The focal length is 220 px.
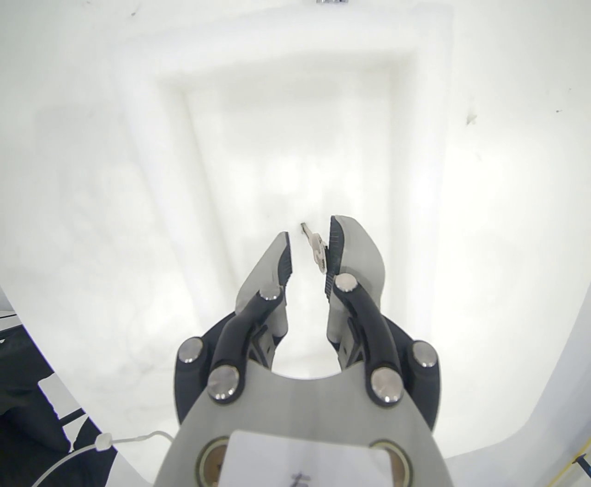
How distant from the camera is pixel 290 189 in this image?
15.5 cm

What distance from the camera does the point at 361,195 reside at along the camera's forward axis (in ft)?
0.514

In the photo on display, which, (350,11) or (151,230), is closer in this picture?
(350,11)

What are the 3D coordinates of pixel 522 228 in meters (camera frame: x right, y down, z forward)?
(0.184, -0.007, 0.170)

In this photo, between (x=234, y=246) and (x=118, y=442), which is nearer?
(x=234, y=246)

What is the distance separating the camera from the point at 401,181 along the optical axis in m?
0.152

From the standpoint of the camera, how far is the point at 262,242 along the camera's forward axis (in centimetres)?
16.9

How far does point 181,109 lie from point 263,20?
71 mm

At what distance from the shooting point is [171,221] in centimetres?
15.8

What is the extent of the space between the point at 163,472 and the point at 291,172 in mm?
146

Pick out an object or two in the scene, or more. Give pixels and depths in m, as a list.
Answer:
- white foam tray (416, 92): 0.133 m

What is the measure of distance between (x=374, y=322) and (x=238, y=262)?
121 millimetres

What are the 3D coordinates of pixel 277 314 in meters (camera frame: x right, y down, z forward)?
(-0.007, 0.030, 0.084)

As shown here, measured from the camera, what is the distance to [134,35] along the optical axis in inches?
4.67

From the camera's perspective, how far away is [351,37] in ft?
0.403

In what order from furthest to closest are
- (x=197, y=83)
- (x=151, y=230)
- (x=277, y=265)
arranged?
(x=151, y=230), (x=197, y=83), (x=277, y=265)

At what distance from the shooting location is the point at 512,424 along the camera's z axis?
0.884ft

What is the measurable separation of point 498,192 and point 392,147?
0.093 meters
